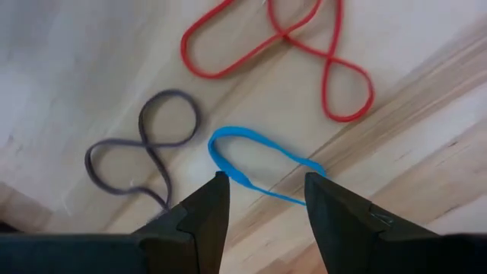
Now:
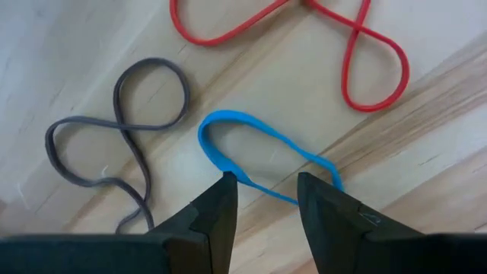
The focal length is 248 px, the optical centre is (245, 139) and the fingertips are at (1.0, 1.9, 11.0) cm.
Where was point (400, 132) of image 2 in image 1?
[373, 137]
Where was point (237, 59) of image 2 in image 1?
[236, 87]
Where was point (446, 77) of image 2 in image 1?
[406, 90]
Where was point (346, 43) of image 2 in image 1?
[322, 70]
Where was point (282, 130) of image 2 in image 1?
[275, 140]
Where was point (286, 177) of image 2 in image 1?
[282, 178]
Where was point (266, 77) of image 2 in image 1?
[260, 99]
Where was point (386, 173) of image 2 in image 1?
[366, 170]
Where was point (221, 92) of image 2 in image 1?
[225, 113]
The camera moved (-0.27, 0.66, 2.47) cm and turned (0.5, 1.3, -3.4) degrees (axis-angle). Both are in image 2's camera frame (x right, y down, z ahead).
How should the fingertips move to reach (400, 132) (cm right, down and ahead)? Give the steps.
Match in image 1: (373, 137)
Lens distortion: small
Corrected for the turn = (373, 137) rotated by (-0.5, -1.3, 3.4) degrees = (366, 147)
Parallax in x = 366 − 400 = -34 px
Pixels from centre = 366 − 245 = 121 px
Depth = (focal length × move right − pixels from centre × move ahead) ÷ parallax = (248 × (-0.27) − 121 × 2.47) ÷ (-34) = (-66.96 − 298.87) ÷ (-34) = -365.83 ÷ (-34) = 10.8 cm
Right of the camera = (x − centre x) × depth ÷ focal length = (400 − 245) × 10.8 ÷ 248 = 6.8 cm
Down from the camera = (y − centre y) × depth ÷ focal length = (132 − 139) × 10.8 ÷ 248 = -0.3 cm
From the fingertips = (right, down, depth) − fingertips = (6.8, -0.3, 10.8) − (1.0, 1.9, 11.0) = (5.8, -2.2, -0.2) cm
Is that point where the fingertips would close? no
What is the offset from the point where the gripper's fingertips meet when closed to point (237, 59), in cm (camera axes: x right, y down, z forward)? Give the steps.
Match in image 1: (236, 87)
Lens distortion: small
Corrected for the turn = (236, 87) rotated by (-0.5, -1.3, 3.4) degrees = (233, 89)
Parallax in y = 89 − 59 = 30 px
Pixels from centre = 89 − 139 = -50 px
Depth = (focal length × move down − pixels from centre × move ahead) ÷ parallax = (248 × 0.66 − (-50) × 2.47) ÷ 30 = (163.68 − (-123.5)) ÷ 30 = 287.18 ÷ 30 = 9.6 cm
Right of the camera = (x − centre x) × depth ÷ focal length = (237 − 245) × 9.6 ÷ 248 = -0.3 cm
Down from the camera = (y − centre y) × depth ÷ focal length = (59 − 139) × 9.6 ÷ 248 = -3.1 cm
From the fingertips = (right, down, depth) − fingertips = (-0.3, -3.1, 9.6) − (1.0, 1.9, 11.0) = (-1.3, -5.0, -1.4) cm
Is that point where the fingertips would close? no
